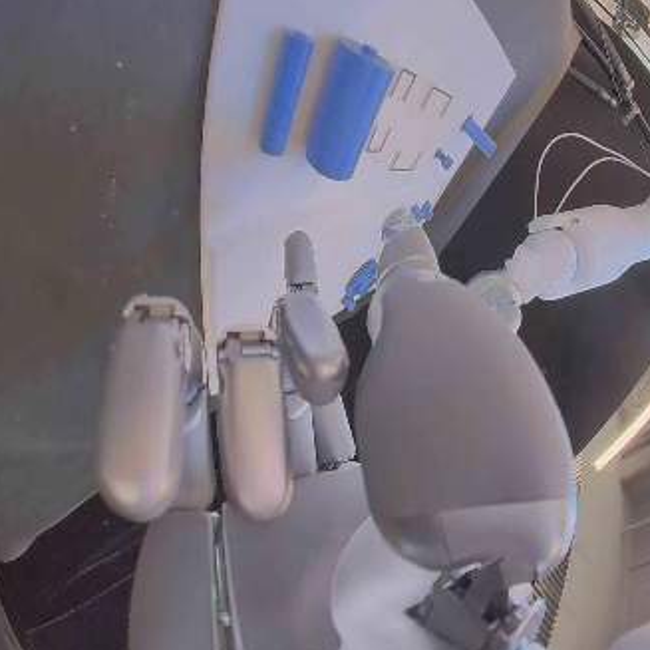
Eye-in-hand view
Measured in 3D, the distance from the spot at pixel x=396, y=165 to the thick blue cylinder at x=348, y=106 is 3.8 inches.
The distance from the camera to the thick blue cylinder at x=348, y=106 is 4.7 inches.
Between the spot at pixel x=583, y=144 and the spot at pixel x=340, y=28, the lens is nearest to the spot at pixel x=340, y=28.
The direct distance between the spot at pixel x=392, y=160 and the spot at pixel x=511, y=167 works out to 25.3 inches.
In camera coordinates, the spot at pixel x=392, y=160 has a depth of 7.7 inches.
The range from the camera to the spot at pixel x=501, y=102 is 11.2 inches.
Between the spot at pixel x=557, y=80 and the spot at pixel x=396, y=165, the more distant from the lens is the spot at pixel x=557, y=80.
